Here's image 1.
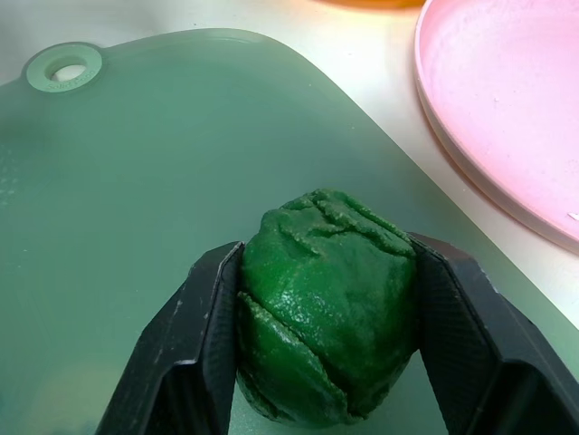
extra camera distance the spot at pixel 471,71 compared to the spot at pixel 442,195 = 3.3cm
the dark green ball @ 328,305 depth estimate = 7.1cm
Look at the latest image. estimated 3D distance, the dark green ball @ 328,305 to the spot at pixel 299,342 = 0.9cm
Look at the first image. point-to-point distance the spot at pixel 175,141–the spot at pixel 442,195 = 12.0cm
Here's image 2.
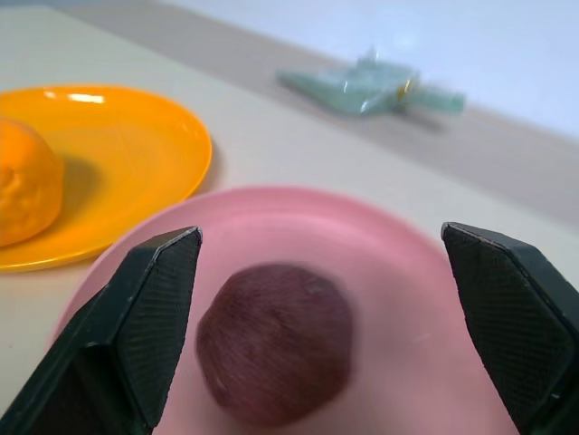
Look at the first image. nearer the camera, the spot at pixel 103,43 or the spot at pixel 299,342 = the spot at pixel 299,342
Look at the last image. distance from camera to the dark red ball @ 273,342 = 14.3cm
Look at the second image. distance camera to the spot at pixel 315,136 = 33.3cm
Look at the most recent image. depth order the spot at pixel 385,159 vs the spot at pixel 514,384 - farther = the spot at pixel 385,159
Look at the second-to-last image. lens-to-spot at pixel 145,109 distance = 16.7cm
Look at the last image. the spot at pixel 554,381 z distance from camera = 6.0cm
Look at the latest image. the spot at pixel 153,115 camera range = 31.0cm
